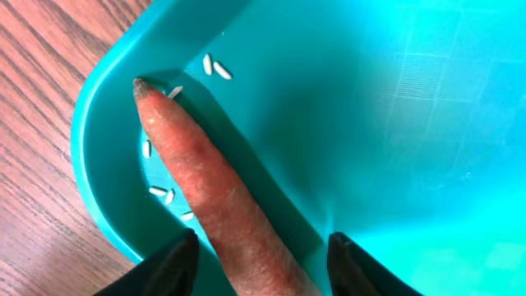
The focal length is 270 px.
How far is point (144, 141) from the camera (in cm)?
9.7
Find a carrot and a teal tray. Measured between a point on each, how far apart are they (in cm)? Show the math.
Carrot: pixel (264, 270), depth ≈ 8.8 cm
Teal tray: pixel (362, 122), depth ≈ 8.9 cm
Gap across the image ≈ 5.9 cm
Depth gap = 8.9 - 8.8 = 0.1 cm
Straight-line distance = sqrt(gap across the image^2 + depth gap^2) = sqrt(5.9^2 + 0.1^2) = 5.9 cm
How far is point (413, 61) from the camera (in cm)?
8.1
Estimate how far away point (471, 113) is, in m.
0.09
